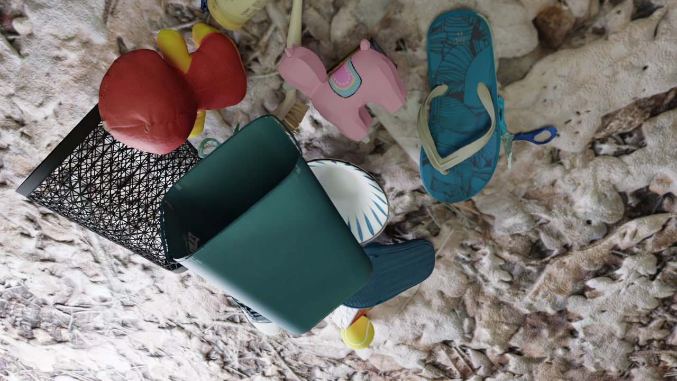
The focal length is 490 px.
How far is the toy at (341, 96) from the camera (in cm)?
62.2
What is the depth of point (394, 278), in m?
0.781
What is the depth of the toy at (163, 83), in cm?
63.1
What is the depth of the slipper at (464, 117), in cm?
68.4
